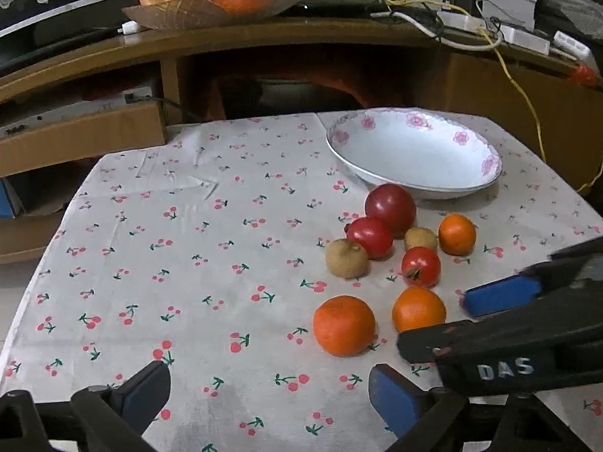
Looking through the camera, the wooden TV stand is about 50.6cm away.
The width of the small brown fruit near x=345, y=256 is 3.0cm.
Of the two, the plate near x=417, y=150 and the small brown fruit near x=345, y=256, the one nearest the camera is the small brown fruit.
